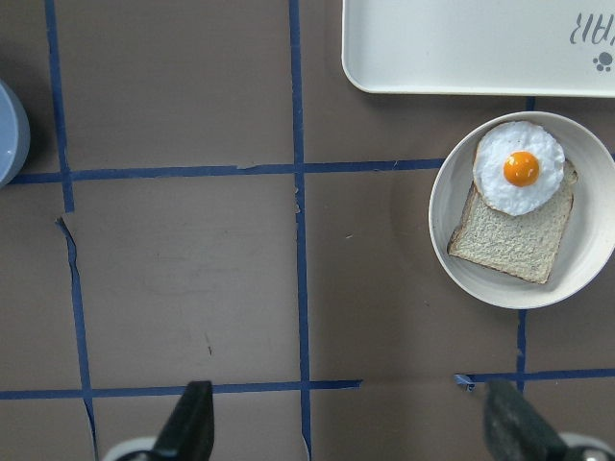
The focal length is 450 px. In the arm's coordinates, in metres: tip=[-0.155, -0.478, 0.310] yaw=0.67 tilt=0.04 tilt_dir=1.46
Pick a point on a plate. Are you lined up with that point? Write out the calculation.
Plate: pixel (588, 240)
Spot straight below the gripper: (316, 260)
Offset right in the image ~ 0.288 m
Offset up in the image ~ 0.016 m
Image right, in the arm's axes = (cos(yaw), sin(yaw)) = (cos(0.67), sin(0.67)) = (0.784, 0.621)
Image up, in the arm's axes = (-sin(yaw), cos(yaw)) = (-0.621, 0.784)
Move = offset right * image right + offset up * image up = 0.288 * (0.784, 0.621) + 0.016 * (-0.621, 0.784) = (0.216, 0.191) m
New position = tip + move = (-0.155, -0.478) + (0.216, 0.191) = (0.061, -0.287) m
Distance to move = sqrt(0.216**2 + 0.191**2) = 0.288 m
Lined up (within 0.02 m)? 0.288 >= 0.02, so no
